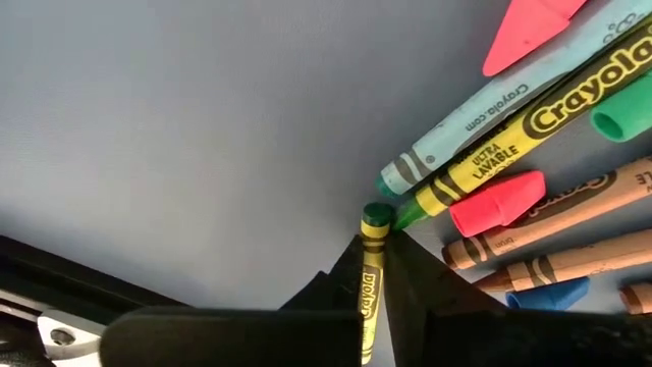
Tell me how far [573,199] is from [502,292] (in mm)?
43

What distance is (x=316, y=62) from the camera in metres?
0.081

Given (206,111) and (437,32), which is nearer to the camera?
(437,32)

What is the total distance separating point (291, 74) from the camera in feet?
0.274

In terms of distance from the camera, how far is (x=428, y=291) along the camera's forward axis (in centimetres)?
6.5

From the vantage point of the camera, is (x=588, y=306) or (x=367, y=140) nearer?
(x=367, y=140)

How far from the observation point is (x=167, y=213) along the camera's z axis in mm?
121

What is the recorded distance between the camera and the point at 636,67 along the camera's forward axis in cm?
6.4

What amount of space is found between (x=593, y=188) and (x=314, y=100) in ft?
0.252

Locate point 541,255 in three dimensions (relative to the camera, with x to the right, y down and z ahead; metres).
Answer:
(0.068, 0.022, 0.105)

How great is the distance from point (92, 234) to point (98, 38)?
0.281ft

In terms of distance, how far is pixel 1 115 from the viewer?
0.106m

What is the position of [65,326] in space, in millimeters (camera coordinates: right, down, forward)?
(-115, 61, 143)

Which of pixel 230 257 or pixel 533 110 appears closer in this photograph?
pixel 533 110

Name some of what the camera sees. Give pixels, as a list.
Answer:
- yellow-green wrapper (369, 275)

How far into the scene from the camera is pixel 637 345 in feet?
0.114

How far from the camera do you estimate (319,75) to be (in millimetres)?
82

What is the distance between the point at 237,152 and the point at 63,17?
0.179 feet
